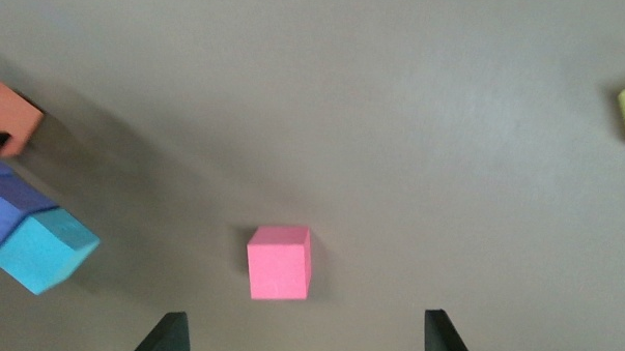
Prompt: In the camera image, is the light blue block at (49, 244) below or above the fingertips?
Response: above

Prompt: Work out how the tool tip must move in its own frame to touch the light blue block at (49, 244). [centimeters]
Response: left: 28.2 cm, down: 4.7 cm and forward: 24.6 cm

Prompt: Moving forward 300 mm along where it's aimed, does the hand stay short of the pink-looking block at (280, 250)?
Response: no

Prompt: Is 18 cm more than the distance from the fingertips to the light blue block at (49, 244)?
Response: no

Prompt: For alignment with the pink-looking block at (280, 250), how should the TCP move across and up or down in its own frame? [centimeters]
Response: left: 4.2 cm and down: 5.1 cm

